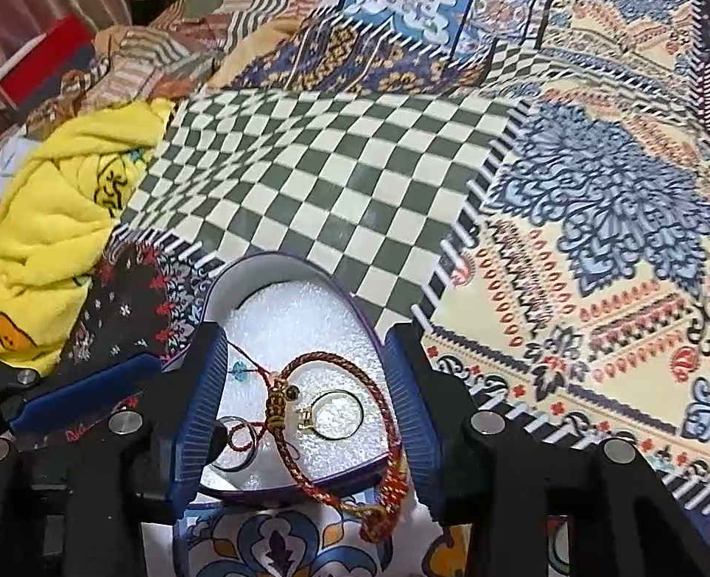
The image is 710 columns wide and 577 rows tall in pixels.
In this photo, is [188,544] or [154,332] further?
[154,332]

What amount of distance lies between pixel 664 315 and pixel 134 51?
88.6 centimetres

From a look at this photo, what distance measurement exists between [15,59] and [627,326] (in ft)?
4.022

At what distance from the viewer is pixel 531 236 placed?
17.8 centimetres

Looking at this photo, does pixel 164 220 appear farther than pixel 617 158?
Yes

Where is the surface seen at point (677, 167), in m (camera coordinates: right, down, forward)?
(0.187, -0.059, 0.206)

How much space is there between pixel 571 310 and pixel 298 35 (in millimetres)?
361

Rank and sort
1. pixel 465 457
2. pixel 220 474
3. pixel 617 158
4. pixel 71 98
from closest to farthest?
pixel 465 457, pixel 220 474, pixel 617 158, pixel 71 98

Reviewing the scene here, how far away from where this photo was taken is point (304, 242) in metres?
0.211

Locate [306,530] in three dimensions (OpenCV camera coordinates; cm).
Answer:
(-1.6, 9.4, 15.7)

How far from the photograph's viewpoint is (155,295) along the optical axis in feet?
0.724

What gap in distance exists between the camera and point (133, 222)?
0.286 meters

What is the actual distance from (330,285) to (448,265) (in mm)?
50

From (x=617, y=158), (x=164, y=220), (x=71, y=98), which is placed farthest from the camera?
(x=71, y=98)

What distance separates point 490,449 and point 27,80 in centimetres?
118.1

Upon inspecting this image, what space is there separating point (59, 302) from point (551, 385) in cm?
38.6

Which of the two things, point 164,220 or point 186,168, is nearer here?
point 164,220

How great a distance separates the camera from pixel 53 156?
1.233ft

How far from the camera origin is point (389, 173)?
0.207m

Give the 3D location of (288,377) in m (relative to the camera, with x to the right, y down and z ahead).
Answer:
(-0.024, 0.033, 0.167)

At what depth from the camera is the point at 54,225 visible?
1.187 feet

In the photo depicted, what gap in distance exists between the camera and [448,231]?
19.2 centimetres

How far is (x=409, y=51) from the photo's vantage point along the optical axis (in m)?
0.372
